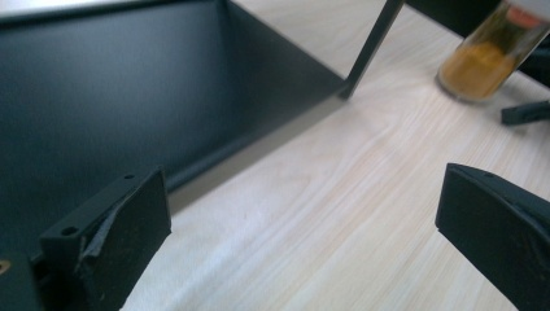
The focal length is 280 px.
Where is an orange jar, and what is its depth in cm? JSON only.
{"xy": [484, 61], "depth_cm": 26.8}
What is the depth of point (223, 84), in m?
0.22
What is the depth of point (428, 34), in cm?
40.9
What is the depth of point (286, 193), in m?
0.18
